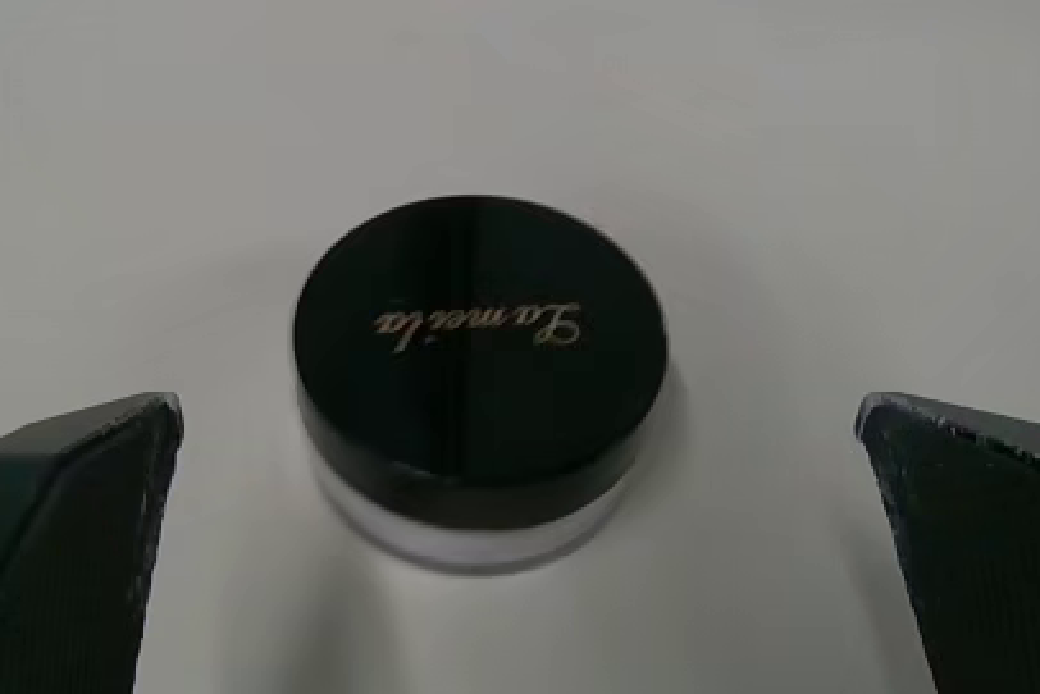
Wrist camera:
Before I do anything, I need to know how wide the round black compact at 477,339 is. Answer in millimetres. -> 54
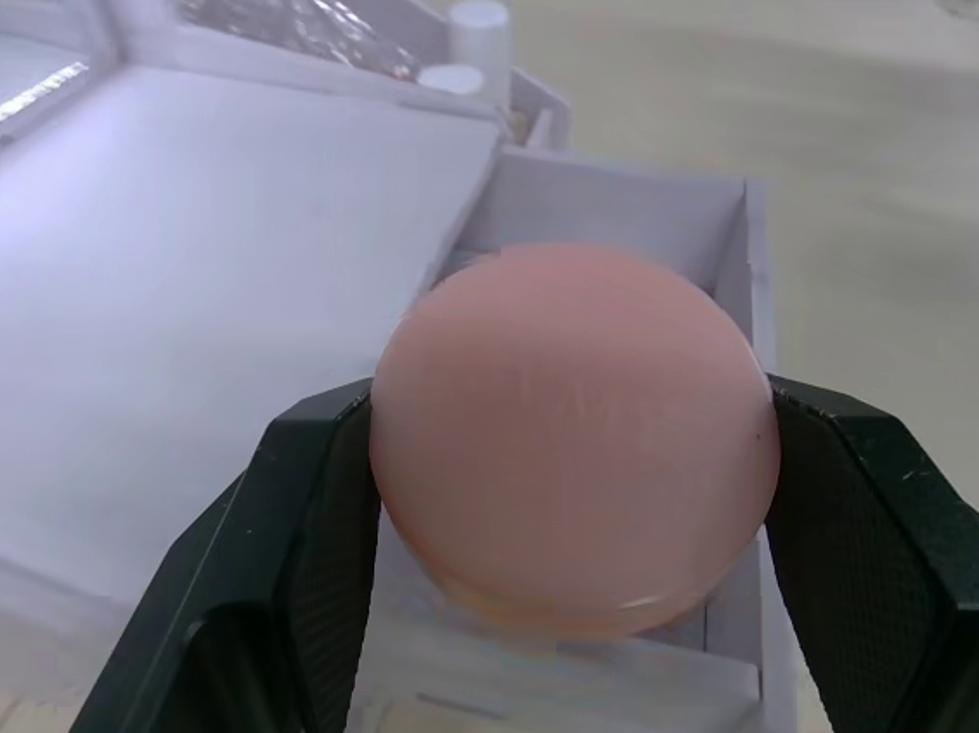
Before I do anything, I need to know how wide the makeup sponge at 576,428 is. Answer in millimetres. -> 53
